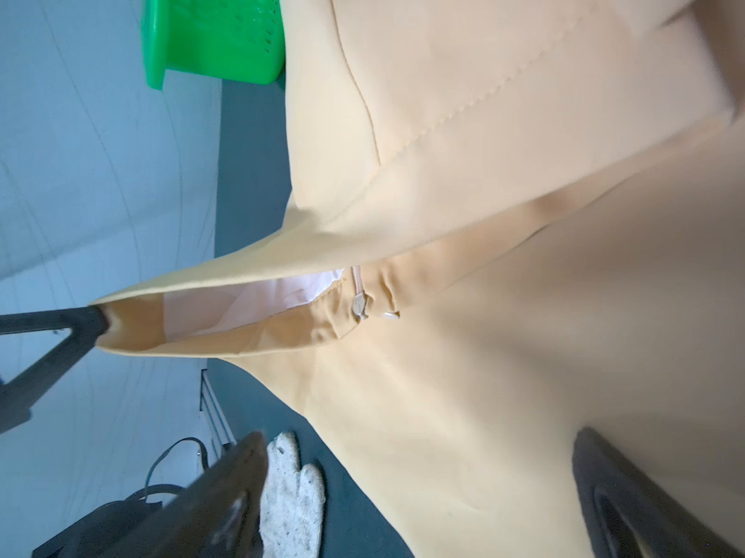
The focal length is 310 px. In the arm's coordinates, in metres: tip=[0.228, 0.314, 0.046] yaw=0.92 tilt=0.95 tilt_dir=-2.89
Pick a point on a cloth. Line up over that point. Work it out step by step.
Cloth: at (660, 322)
Going straight down, the gripper lands at: (484, 417)
Gap right in the image ≈ 0.054 m
Gap up in the image ≈ 0.036 m
Image right, in the arm's axes = (cos(yaw), sin(yaw)) = (cos(0.92), sin(0.92)) = (0.606, 0.796)
Image up, in the arm's axes = (-sin(yaw), cos(yaw)) = (-0.796, 0.606)
Move = gap right · image right + gap up · image up = 0.054 · (0.606, 0.796) + 0.036 · (-0.796, 0.606) = (0.004, 0.065) m
New position = tip + move = (0.228, 0.314) + (0.004, 0.065) = (0.232, 0.379) m
Length of the move = √(0.004² + 0.065²) = 0.065 m
Already lined up (within 0.02 m)? 0.065 ≥ 0.02, so no
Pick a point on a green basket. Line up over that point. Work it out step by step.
Green basket: at (210, 37)
Going straight down, the gripper lands at: (484, 417)
Gap right in the image ≈ -0.213 m
Gap up in the image ≈ 0.232 m
Image right, in the arm's axes = (cos(yaw), sin(yaw)) = (cos(0.92), sin(0.92)) = (0.606, 0.796)
Image up, in the arm's axes = (-sin(yaw), cos(yaw)) = (-0.796, 0.606)
Move = gap right · image right + gap up · image up = -0.213 · (0.606, 0.796) + 0.232 · (-0.796, 0.606) = (-0.314, -0.029) m
New position = tip + move = (0.228, 0.314) + (-0.314, -0.029) = (-0.086, 0.285) m
Length of the move = √((-0.314)² + (-0.029)²) = 0.315 m
Already lined up (within 0.02 m)? 0.315 ≥ 0.02, so no
